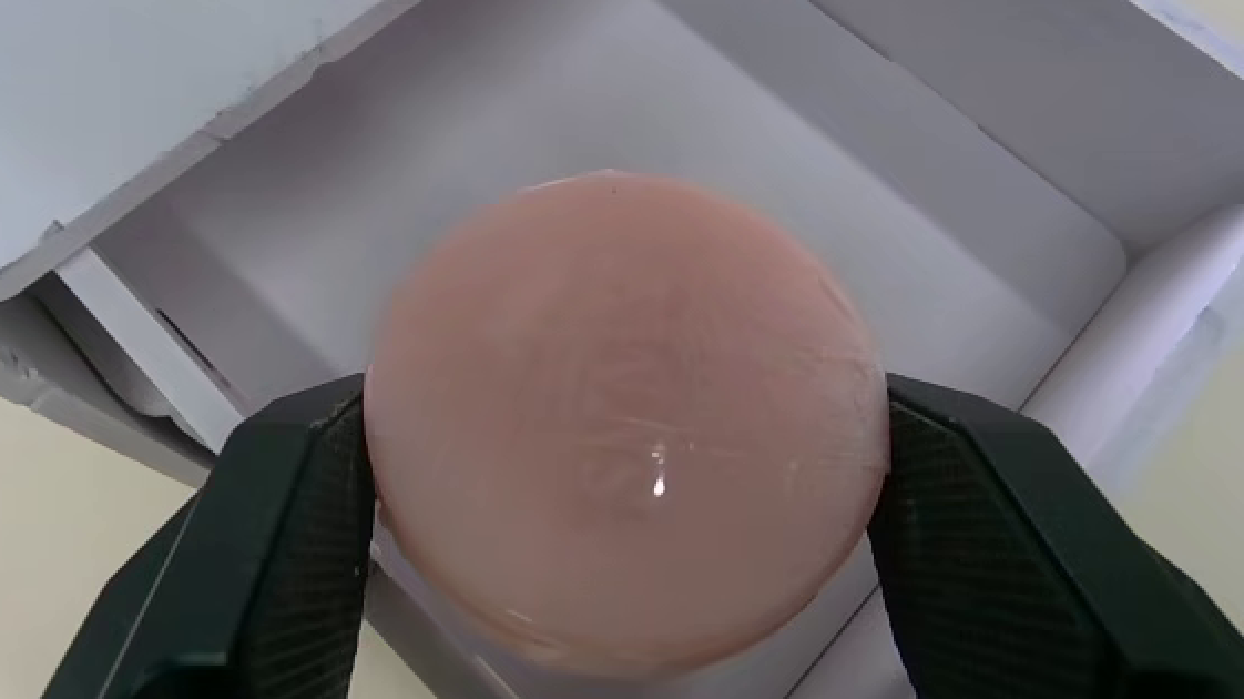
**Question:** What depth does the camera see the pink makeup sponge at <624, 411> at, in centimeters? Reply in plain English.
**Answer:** The distance from the camera to the pink makeup sponge at <624, 411> is 8.6 cm.

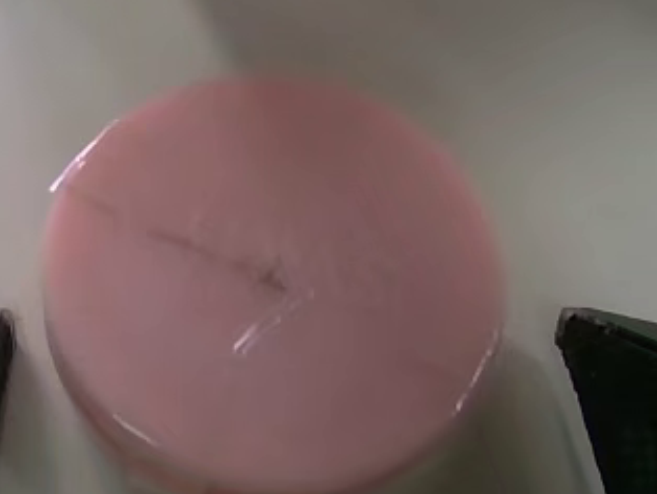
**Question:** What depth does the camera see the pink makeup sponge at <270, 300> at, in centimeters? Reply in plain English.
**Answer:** The distance from the camera to the pink makeup sponge at <270, 300> is 8.5 cm.

